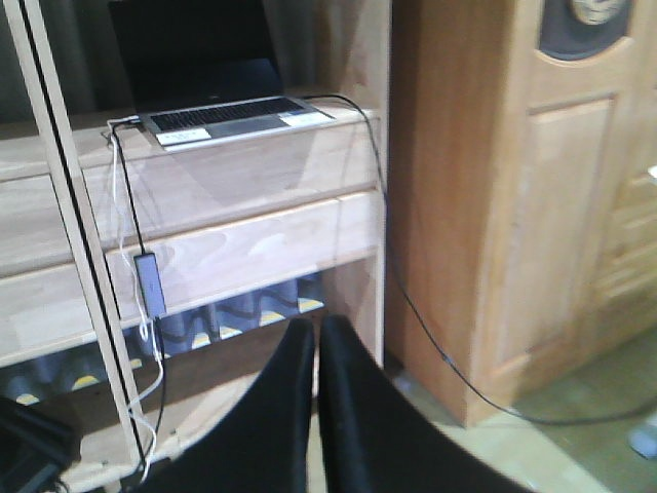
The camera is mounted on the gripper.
Report the depth value at the spot at <555, 119>. I need it in centimeters. Answer: approx. 98.4 centimetres
What is the distance between the camera and the spot at <59, 391>, in centimeters? Answer: approx. 120.9 centimetres
Determine whether the spot at <298, 432> is positioned at a distance of less than 10 centimetres from the camera. Answer yes or no. Answer: yes
How far is the spot at <305, 22> located from the spot at <470, 234>, in centimeters? Answer: approx. 65.4 centimetres
